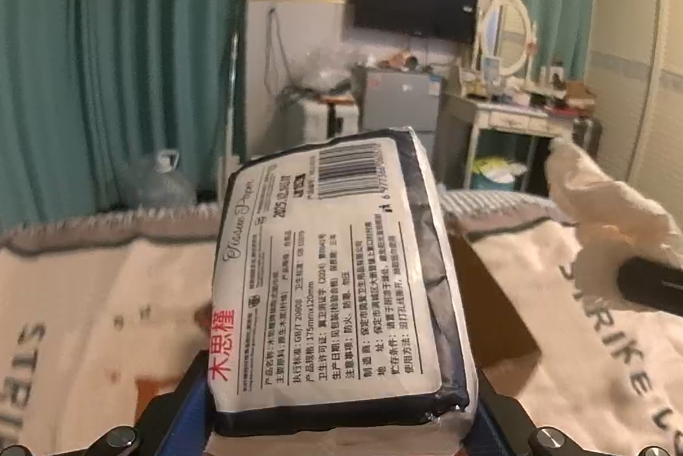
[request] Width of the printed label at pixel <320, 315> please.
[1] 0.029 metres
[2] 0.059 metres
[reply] 2
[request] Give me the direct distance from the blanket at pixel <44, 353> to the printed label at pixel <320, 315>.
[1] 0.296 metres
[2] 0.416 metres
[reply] 2
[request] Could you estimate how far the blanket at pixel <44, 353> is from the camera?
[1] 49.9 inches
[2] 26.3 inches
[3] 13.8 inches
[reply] 3
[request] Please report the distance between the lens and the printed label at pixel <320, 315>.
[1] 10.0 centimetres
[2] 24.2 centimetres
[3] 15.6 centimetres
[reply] 1
